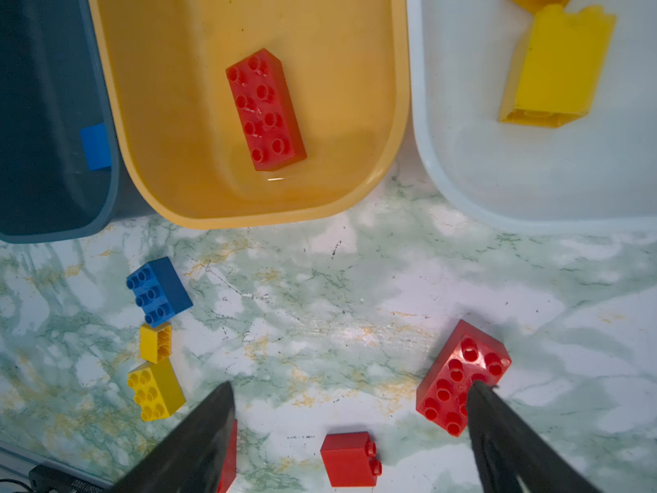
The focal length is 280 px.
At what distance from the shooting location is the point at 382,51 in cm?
16.6

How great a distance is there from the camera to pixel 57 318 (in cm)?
31.6

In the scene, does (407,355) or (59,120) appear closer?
(407,355)

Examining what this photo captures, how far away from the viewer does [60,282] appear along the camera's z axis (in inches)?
12.00

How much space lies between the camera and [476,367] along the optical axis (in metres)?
0.166

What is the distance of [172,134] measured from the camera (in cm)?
18.9

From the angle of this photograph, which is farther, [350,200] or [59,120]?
[59,120]

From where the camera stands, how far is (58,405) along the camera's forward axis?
343 mm

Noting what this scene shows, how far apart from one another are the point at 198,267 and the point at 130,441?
21.8 cm

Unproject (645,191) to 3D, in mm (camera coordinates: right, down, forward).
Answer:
(175, -29, 139)

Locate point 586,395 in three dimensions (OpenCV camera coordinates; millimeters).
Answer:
(164, 89, 166)

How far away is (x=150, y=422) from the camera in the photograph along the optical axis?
0.303 metres

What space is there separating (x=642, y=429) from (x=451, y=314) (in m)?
0.129

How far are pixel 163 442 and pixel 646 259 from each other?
0.236 m

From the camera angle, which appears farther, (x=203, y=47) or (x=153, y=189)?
(x=203, y=47)

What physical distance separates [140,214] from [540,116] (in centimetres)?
26.4

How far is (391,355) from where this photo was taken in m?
0.203

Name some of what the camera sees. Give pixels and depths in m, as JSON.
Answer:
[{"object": "yellow brick", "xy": [552, 68], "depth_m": 0.117}]
